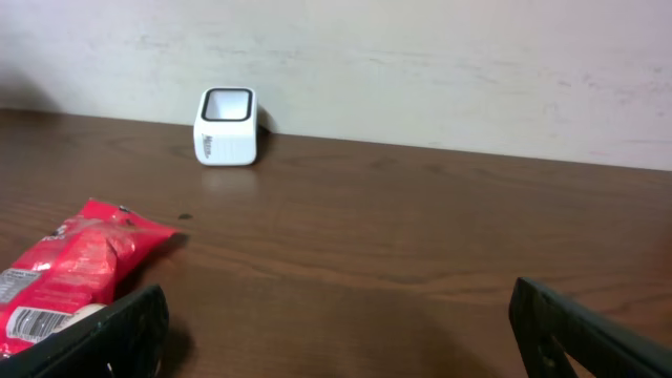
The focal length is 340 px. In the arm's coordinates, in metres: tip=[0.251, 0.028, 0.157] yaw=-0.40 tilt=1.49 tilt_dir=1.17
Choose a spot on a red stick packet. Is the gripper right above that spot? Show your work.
Red stick packet: pixel (64, 276)
Spot straight below the gripper: below the image
Error right in the image ~ -0.208 m
Error up in the image ~ 0.129 m
Image right, in the arm's axes = (cos(yaw), sin(yaw)) = (cos(-0.40), sin(-0.40)) = (0.921, -0.389)
Image up, in the arm's axes = (-sin(yaw), cos(yaw)) = (0.389, 0.921)
Move = error right * image right + error up * image up = -0.208 * (0.921, -0.389) + 0.129 * (0.389, 0.921) = (-0.141, 0.200) m
Goal = tip + move = (0.251, 0.028) + (-0.141, 0.200) = (0.110, 0.228) m
Length of the move = sqrt((-0.141)**2 + 0.200**2) = 0.245 m
Lined up (within 0.02 m)? 0.245 >= 0.02, so no
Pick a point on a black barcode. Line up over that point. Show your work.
Black barcode: pixel (34, 321)
Spot straight below the gripper: below the image
Error right in the image ~ -0.204 m
Error up in the image ~ 0.092 m
Image right, in the arm's axes = (cos(yaw), sin(yaw)) = (cos(-0.40), sin(-0.40)) = (0.921, -0.389)
Image up, in the arm's axes = (-sin(yaw), cos(yaw)) = (0.389, 0.921)
Move = error right * image right + error up * image up = -0.204 * (0.921, -0.389) + 0.092 * (0.389, 0.921) = (-0.152, 0.164) m
Goal = tip + move = (0.251, 0.028) + (-0.152, 0.164) = (0.099, 0.192) m
Length of the move = sqrt((-0.152)**2 + 0.164**2) = 0.224 m
Already lined up (within 0.02 m)? 0.224 >= 0.02, so no
